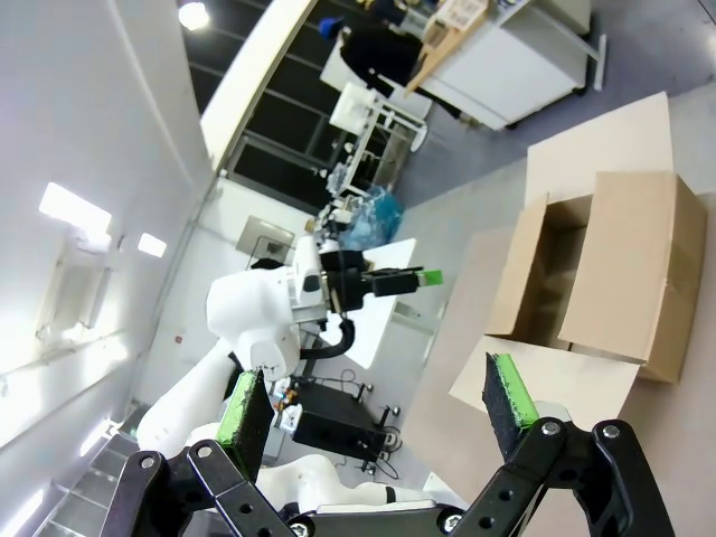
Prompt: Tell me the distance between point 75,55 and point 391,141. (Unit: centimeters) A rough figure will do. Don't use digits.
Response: four hundred three centimetres

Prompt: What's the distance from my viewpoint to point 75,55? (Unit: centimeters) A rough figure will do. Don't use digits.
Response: one hundred thirty-four centimetres

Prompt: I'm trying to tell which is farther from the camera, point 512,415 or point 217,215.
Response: point 217,215

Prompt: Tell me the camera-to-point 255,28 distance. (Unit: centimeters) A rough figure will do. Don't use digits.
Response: four hundred seventy-one centimetres

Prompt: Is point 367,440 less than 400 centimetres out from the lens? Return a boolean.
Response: true

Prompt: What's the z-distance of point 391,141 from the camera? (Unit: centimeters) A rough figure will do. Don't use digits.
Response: four hundred ninety-five centimetres

